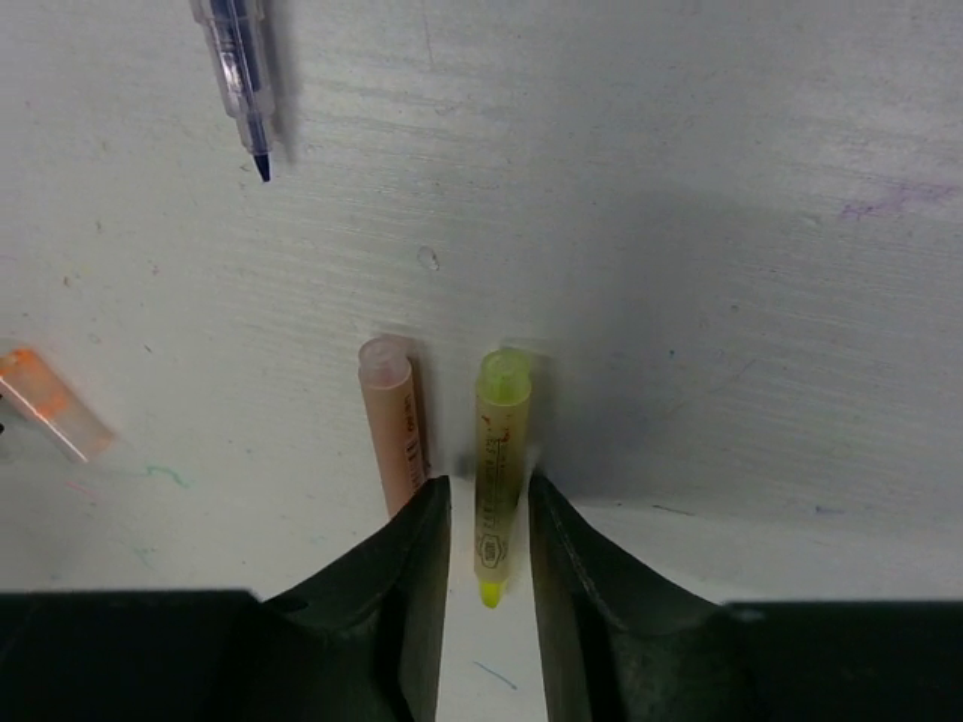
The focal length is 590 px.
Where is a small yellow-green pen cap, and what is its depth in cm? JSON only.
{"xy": [503, 384], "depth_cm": 11.7}
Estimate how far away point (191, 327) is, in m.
0.143
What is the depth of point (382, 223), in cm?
10.8
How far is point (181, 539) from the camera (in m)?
0.236
